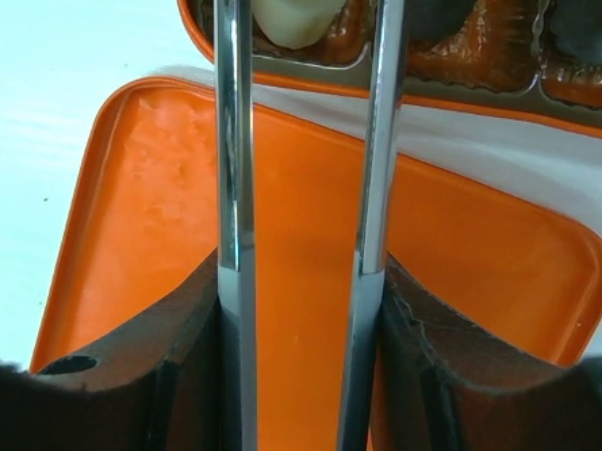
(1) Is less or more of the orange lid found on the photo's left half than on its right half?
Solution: Less.
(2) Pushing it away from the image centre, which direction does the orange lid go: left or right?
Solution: Right.
